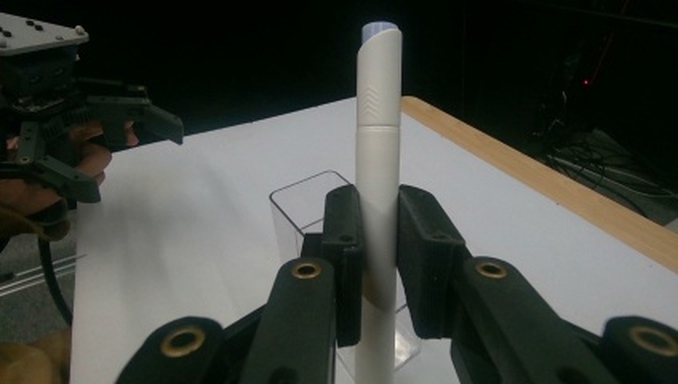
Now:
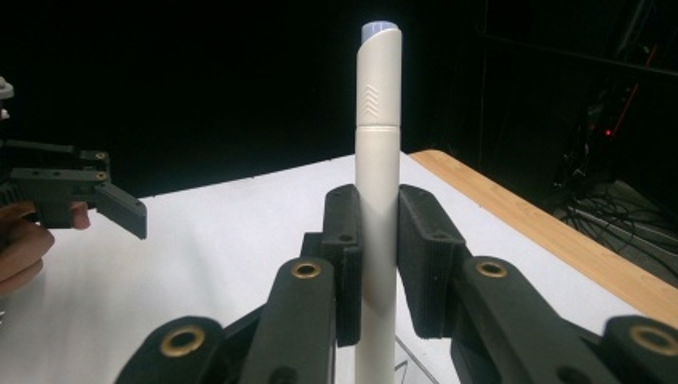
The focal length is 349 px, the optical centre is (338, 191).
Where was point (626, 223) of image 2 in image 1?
[599, 167]
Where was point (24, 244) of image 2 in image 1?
[95, 157]
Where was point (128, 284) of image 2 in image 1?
[164, 198]
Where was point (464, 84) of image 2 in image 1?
[445, 39]
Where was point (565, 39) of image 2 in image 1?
out of view
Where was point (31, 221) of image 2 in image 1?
[93, 143]
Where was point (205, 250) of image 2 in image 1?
[220, 174]
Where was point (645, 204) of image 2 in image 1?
[619, 149]
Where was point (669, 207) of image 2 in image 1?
[637, 149]
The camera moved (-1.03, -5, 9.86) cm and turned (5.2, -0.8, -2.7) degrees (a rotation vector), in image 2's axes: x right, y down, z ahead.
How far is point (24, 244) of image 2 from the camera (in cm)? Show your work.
Match in image 1: (95, 157)
Lens distortion: small
With the camera's turn undone = (95, 157) rotated by (-5.2, 0.8, 2.7) degrees = (105, 178)
Parallax in x = 105 - 24 = 81 px
Pixels from centre = 105 - 338 = -233 px
Depth = (focal length × move right - pixels from centre × move ahead) / parallax = (349 × (-1.03) - (-233) × 9.86) / 81 = (-359.47 - (-2297.38)) / 81 = 1937.91 / 81 = 23.9 cm
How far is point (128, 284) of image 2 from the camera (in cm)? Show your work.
Match in image 1: (164, 198)
Lens distortion: small
With the camera's turn undone = (164, 198) rotated by (-5.2, 0.8, 2.7) degrees = (168, 222)
Parallax in y = 222 - 284 = -62 px
Pixels from centre = 222 - 191 = 31 px
Depth = (focal length × move down - pixels from centre × move ahead) / parallax = (349 × (-5) - 31 × 9.86) / (-62) = (-1745 - 305.66) / (-62) = -2050.66 / (-62) = 33.1 cm
